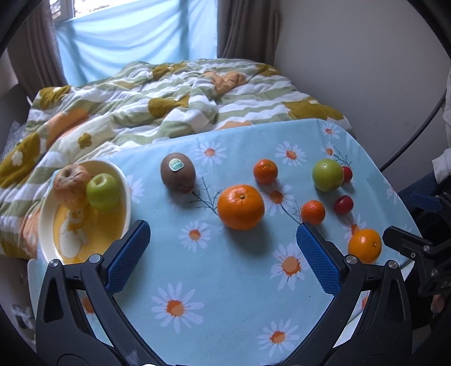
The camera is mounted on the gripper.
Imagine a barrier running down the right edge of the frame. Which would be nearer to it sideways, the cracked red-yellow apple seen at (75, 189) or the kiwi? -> the kiwi
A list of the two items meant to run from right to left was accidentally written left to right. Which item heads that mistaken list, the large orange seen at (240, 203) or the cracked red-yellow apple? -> the cracked red-yellow apple
